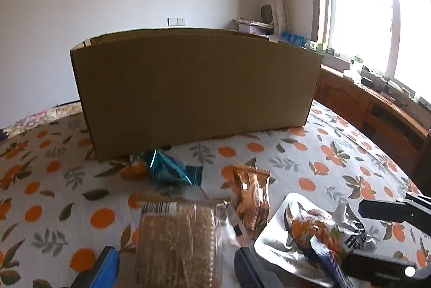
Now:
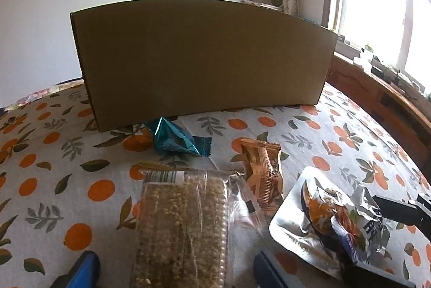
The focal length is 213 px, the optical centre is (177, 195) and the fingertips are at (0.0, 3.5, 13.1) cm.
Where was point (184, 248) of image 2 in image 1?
[177, 270]
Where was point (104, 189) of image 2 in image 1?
[105, 217]
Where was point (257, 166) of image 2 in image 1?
[247, 192]
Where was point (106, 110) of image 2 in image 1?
[104, 142]
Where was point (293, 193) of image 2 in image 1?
[276, 216]
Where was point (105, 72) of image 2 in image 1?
[103, 108]
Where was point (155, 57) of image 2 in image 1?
[148, 92]
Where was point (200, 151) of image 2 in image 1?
[192, 181]
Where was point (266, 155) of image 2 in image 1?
[256, 181]
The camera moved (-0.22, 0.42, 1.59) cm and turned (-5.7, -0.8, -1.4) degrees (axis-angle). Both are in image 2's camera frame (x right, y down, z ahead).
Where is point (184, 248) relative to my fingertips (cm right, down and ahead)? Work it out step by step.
Same point in image 1: (177, 270)
Lens distortion: small
With the camera's turn undone = (177, 270) rotated by (5.7, 0.8, 1.4) degrees = (178, 247)
Parallax in x = 178 - 184 = -6 px, too small to triangulate
Depth: about 9.2 cm
Right of the camera = (x - centre x) * depth / focal length = (184 - 177) * 9.2 / 213 = 0.3 cm
Down from the camera = (y - centre y) * depth / focal length = (248 - 195) * 9.2 / 213 = 2.3 cm
Offset = (right, down, depth) - fingertips = (0.3, 2.3, 9.2) - (0.0, 3.5, 13.1) = (0.3, -1.2, -3.9) cm
Between the fingers? no
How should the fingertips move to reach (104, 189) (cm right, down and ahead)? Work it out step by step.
Same point in image 1: (105, 217)
Lens distortion: small
With the camera's turn undone = (105, 217) rotated by (5.7, 0.8, 1.4) degrees = (108, 194)
Parallax in y = 194 - 189 = 5 px, too small to triangulate
Depth: about 15.0 cm
Right of the camera: about -5.3 cm
Down from the camera: about -0.5 cm
Offset = (right, down, depth) - fingertips = (-5.3, -0.5, 15.0) - (0.0, 3.5, 13.1) = (-5.3, -4.0, 1.9) cm
Between the fingers? no
